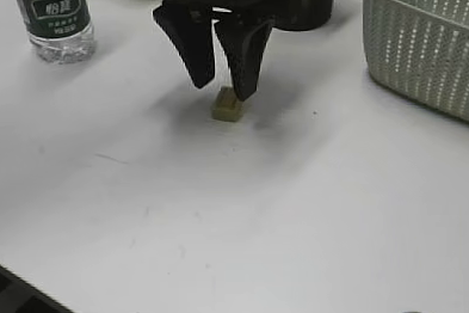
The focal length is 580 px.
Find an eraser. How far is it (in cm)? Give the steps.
Pixel: (228, 104)
Edges: (213, 100), (244, 110)
Apparent size = sqrt((244 - 213)^2 + (110 - 100)^2) = 33 px
Physical size ≈ 2.8 cm
Depth = focal length * physical size / apparent size = 580 * 2.8 / 33 = 49.2 cm
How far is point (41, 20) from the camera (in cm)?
51.8
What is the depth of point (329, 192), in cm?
45.9
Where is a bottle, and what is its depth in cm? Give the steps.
Pixel: (51, 16)
Edges: (24, 23), (87, 9)
Apparent size = sqrt((87 - 24)^2 + (23 - 9)^2) = 65 px
Physical size ≈ 5.6 cm
Depth = focal length * physical size / apparent size = 580 * 5.6 / 65 = 50.0 cm
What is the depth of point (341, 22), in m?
0.603
